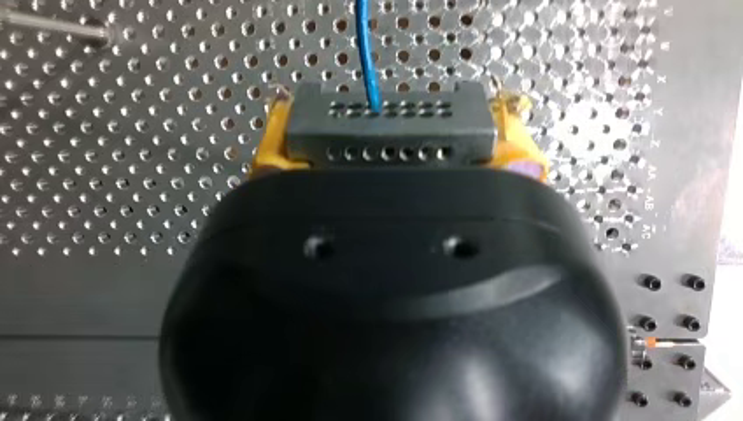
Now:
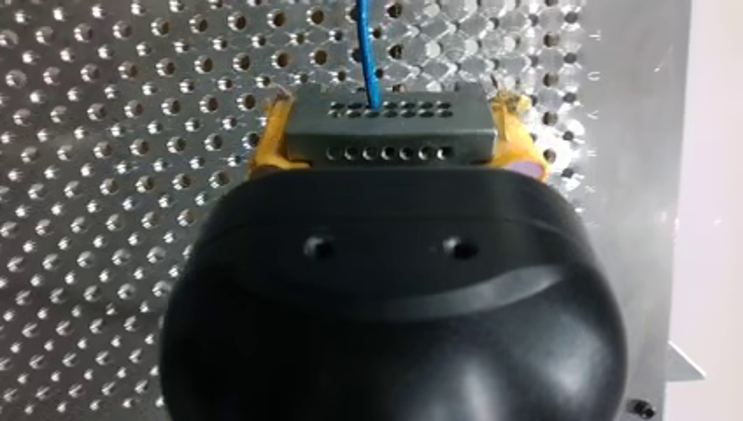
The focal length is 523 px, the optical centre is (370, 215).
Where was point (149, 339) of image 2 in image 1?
hidden
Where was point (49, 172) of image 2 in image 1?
[202, 48]
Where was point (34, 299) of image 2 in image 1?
[181, 156]
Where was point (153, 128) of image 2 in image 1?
[290, 12]
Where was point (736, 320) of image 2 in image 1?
out of view
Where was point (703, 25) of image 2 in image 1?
out of view
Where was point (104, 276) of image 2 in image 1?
[240, 140]
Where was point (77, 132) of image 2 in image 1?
[228, 13]
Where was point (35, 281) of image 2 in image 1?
[183, 141]
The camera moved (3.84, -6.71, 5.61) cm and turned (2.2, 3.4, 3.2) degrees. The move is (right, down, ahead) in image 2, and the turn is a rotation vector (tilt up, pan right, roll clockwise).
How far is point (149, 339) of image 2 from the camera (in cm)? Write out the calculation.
In image 1: hidden, so can't triangulate
Depth ~ 30.8 cm
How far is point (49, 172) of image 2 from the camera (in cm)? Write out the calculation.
In image 1: (202, 48)
Lens distortion: small
Corrected for the turn = (202, 48) rotated by (-2.2, -3.4, -3.2) degrees = (160, 77)
Disparity in x = 160 - 49 = 111 px
Pixels from centre = 160 - 370 = -210 px
Depth = (focal length * move right - pixels from centre * move ahead) / disparity = (523 * 3.84 - (-210) * 5.61) / 111 = (2008.32 - (-1178.1)) / 111 = 3186.42 / 111 = 28.7 cm
